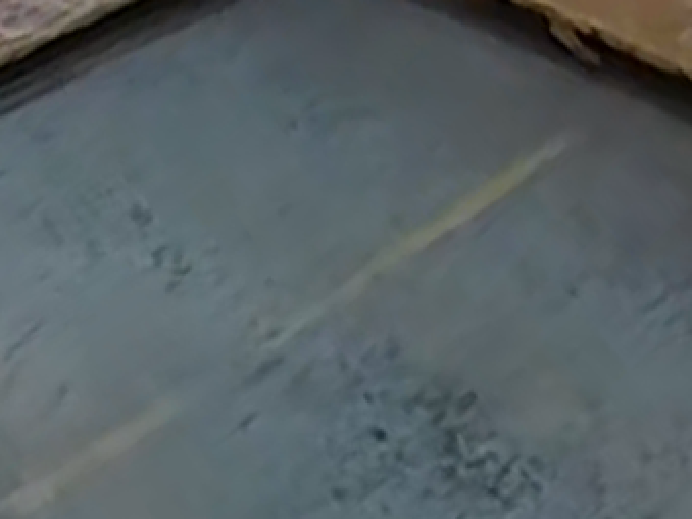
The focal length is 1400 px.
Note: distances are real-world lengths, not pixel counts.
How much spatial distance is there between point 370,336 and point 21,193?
0.264 metres

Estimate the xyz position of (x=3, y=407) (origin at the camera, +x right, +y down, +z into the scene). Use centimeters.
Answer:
(-19.7, 8.5, 78.8)

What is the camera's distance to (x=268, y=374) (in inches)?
33.06

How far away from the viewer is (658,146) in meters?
1.069

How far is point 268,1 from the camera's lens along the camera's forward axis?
118.1 cm

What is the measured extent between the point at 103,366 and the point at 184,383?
0.050 metres

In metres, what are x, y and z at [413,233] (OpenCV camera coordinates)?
(0.045, -0.018, 0.973)

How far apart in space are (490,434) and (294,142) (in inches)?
12.67

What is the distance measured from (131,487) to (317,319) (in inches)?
7.28

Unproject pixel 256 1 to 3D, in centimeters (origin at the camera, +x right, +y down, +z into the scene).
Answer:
(-7.6, -21.8, 117.8)

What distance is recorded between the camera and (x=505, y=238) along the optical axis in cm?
97.7

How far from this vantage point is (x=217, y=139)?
1035 mm

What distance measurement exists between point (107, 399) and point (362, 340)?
0.545 ft

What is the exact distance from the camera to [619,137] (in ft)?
3.547

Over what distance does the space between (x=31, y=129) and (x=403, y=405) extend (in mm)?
363

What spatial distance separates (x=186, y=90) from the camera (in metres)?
1.071

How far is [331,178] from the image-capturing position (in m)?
1.021

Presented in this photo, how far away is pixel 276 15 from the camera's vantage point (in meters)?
1.170
